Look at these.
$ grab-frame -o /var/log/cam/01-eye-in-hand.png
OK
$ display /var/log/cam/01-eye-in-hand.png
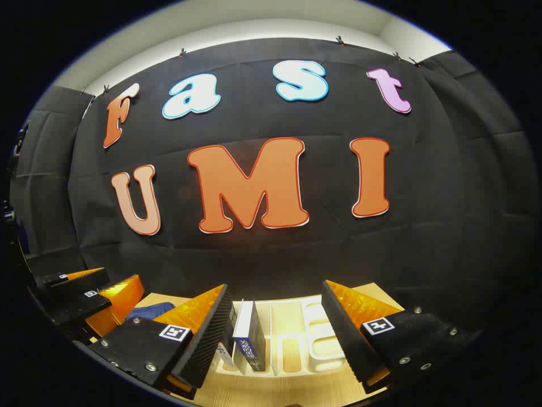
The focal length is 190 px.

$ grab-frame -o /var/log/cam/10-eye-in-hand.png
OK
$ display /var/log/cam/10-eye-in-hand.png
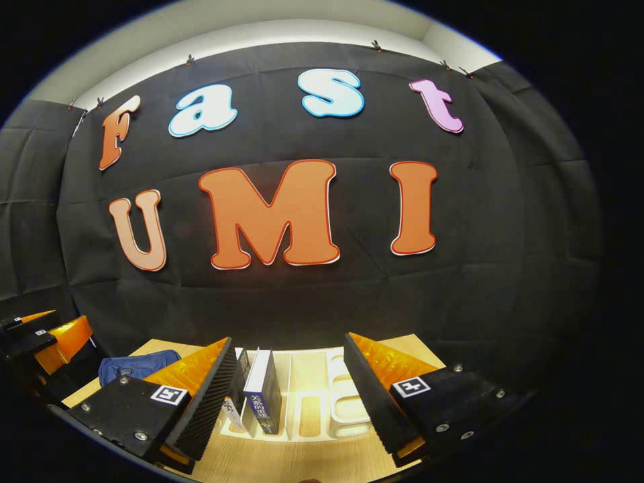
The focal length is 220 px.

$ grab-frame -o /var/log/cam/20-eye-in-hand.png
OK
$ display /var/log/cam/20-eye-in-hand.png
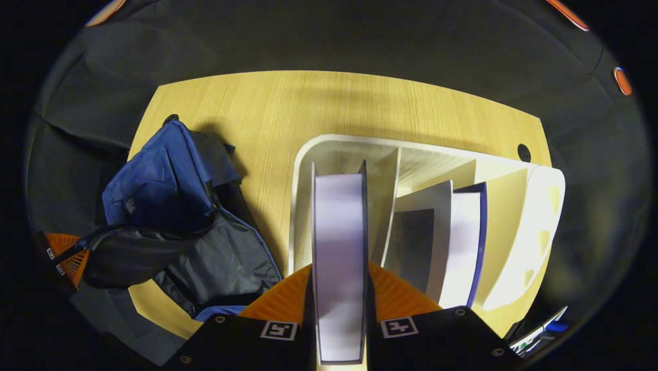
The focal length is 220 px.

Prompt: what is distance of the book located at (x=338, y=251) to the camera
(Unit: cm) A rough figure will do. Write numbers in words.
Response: Twelve centimetres

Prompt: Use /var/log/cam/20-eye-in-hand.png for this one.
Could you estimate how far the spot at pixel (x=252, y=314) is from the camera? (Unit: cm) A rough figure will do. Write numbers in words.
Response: Eight centimetres

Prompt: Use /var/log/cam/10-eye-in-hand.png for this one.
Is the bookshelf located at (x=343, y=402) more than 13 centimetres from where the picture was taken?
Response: Yep

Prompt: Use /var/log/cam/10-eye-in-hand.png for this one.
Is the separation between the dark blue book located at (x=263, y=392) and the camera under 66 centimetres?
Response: Yep

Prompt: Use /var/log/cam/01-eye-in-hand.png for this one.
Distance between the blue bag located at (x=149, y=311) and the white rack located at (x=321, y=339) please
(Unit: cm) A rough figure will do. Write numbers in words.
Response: Fifty-six centimetres

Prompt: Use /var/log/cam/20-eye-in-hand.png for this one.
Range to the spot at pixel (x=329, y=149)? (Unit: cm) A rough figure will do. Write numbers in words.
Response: Eighteen centimetres

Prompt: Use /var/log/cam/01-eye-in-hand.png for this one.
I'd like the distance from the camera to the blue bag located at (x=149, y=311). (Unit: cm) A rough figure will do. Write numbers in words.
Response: Forty-one centimetres

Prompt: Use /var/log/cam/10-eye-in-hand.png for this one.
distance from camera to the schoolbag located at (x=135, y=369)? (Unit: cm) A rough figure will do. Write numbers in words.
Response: Thirty-two centimetres

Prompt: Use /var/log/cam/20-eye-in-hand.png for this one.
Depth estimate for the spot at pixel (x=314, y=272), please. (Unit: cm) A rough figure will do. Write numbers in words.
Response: Twelve centimetres

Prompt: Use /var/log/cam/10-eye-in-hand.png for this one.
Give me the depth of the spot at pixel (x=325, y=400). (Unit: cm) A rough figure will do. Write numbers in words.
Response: Forty-one centimetres

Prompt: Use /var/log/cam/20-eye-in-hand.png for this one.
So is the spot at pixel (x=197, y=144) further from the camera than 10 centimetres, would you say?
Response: Yep

